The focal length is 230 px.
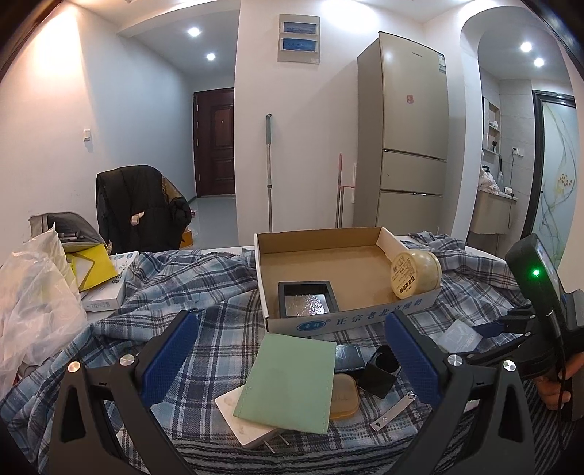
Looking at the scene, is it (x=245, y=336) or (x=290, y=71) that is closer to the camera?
(x=245, y=336)

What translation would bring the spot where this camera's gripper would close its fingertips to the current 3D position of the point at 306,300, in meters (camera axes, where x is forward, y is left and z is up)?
(0.151, -0.018, -0.033)

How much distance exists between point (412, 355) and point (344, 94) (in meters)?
1.82

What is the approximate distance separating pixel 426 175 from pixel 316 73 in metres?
1.09

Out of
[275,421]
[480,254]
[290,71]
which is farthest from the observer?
[290,71]

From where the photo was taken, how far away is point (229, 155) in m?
3.85

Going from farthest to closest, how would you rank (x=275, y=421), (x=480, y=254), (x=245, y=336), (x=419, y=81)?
(x=419, y=81) → (x=480, y=254) → (x=245, y=336) → (x=275, y=421)

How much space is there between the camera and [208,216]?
3.00 metres

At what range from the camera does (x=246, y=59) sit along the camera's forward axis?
122.1cm

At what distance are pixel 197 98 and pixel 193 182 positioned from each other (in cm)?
170.8

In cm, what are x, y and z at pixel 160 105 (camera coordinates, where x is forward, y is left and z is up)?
(222.8, 180.1, 193.4)

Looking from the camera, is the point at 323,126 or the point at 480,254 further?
the point at 323,126

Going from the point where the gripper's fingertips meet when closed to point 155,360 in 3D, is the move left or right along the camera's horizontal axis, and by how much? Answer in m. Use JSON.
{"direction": "left", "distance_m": 0.051}

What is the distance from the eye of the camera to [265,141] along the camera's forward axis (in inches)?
59.52

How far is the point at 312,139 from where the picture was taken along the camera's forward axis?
1.53 m

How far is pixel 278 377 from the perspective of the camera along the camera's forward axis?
160 millimetres

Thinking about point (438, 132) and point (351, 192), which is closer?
point (438, 132)

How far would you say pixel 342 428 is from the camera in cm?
13.5

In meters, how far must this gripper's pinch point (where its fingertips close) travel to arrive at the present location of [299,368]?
0.08

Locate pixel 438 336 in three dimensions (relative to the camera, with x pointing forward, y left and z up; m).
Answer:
(0.220, -0.184, -0.112)

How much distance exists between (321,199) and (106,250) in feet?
5.05

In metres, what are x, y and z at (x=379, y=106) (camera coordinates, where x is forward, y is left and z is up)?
(1.086, -0.530, 0.848)

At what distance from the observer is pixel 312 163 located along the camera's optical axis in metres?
1.60

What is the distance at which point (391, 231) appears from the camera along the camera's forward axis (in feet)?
4.48

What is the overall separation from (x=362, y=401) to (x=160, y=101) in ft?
11.40

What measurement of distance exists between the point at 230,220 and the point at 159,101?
79.79 inches

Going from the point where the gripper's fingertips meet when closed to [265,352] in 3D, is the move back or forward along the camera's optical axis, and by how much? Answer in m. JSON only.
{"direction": "forward", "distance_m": 0.054}
